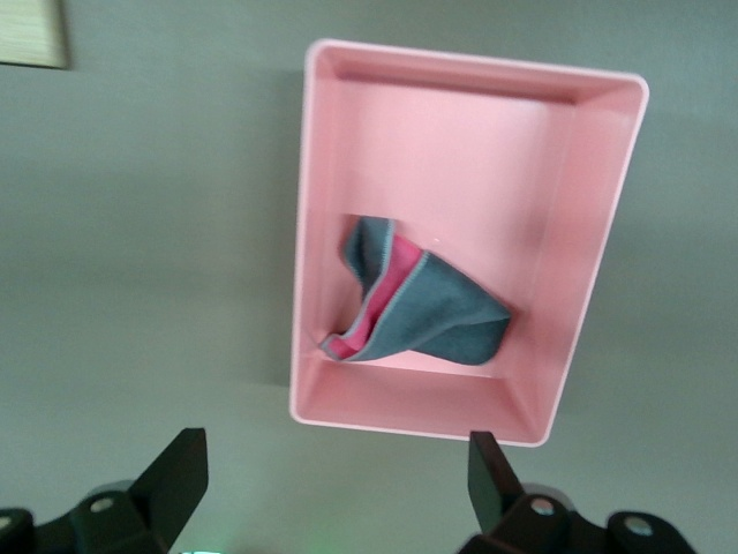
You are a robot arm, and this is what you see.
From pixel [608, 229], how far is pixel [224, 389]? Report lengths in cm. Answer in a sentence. Between pixel [608, 229] and pixel [224, 389], the distance is 43.3cm.
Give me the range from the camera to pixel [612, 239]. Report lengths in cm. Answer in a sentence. The depth of pixel [612, 239] is 44.7cm.
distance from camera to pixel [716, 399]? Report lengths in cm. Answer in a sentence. Along the camera's viewing axis, pixel [716, 399] is 50.4cm out.
